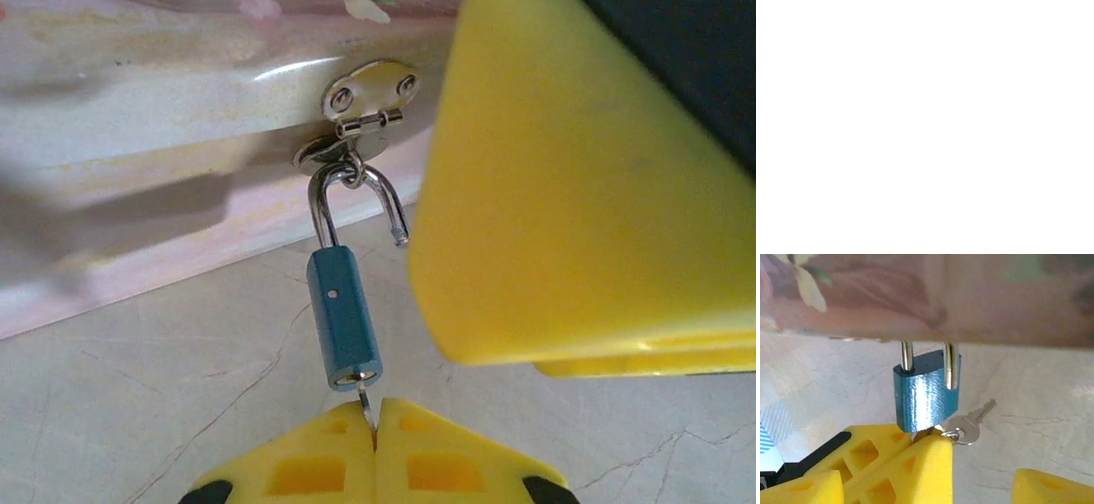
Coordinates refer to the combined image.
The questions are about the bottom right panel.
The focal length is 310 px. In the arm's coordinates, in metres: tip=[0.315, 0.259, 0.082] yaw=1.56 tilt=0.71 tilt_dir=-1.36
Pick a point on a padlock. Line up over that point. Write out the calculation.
Padlock: at (925, 396)
Going straight down, the gripper lands at: (1028, 376)
Error right in the image ≈ -0.014 m
Error up in the image ≈ 0.017 m (measured parallel to the ground, though from here the point appears below the landing spot)
Image right, in the arm's axes = (cos(yaw), sin(yaw)) = (cos(1.56), sin(1.56)) = (0.011, 1.000)
Image up, in the arm's axes = (-sin(yaw), cos(yaw)) = (-1.000, 0.011)
Move = error right × image right + error up × image up = -0.014 × (0.011, 1.000) + 0.017 × (-1.000, 0.011) = (-0.017, -0.014) m
Goal = tip + move = (0.315, 0.259) + (-0.017, -0.014) = (0.298, 0.245) m
Length of the move = √((-0.017)² + (-0.014)²) = 0.022 m
Lined up to begin with (within 0.02 m)? 0.022 ≥ 0.02, so no
